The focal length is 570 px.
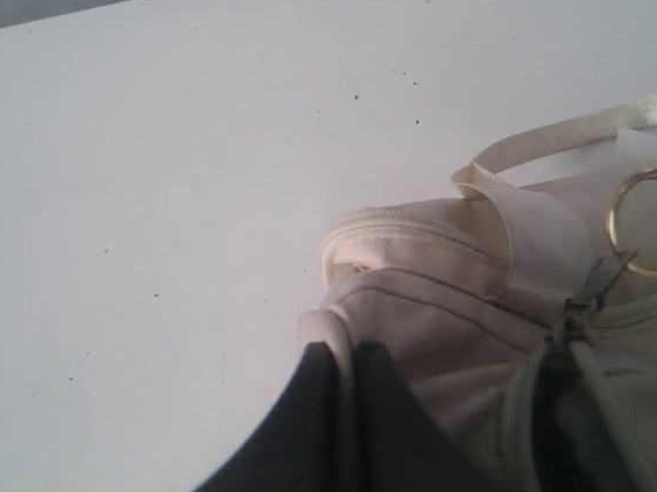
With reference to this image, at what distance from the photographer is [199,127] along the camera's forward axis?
399mm

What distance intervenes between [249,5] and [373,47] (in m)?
0.110

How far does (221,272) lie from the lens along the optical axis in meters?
0.345

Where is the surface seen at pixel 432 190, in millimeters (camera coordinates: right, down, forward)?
(66, -36, 362)

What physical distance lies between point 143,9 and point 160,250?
0.223 meters

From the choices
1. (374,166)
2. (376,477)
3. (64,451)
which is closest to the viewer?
(376,477)

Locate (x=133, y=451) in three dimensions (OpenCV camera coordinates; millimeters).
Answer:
(-101, 107, 305)

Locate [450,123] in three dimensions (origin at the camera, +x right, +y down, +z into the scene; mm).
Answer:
(83, -83, 387)

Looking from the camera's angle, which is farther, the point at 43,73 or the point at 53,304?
the point at 43,73

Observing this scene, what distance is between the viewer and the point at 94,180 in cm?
38.3

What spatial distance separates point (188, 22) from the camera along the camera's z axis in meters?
0.451

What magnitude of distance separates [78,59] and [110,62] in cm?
2.5

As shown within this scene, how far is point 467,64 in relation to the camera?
413 millimetres

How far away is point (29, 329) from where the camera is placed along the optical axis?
0.338m

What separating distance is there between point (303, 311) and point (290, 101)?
16.0 centimetres

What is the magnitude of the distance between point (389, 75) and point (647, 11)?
20.4cm

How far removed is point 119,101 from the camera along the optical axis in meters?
0.415

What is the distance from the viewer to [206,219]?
363 millimetres

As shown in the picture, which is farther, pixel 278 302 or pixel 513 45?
pixel 513 45

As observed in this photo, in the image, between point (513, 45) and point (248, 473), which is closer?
point (248, 473)

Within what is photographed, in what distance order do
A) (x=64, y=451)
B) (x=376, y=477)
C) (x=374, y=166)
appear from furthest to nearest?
1. (x=374, y=166)
2. (x=64, y=451)
3. (x=376, y=477)

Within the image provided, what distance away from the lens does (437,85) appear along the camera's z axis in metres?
0.404

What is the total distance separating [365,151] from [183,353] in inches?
6.74
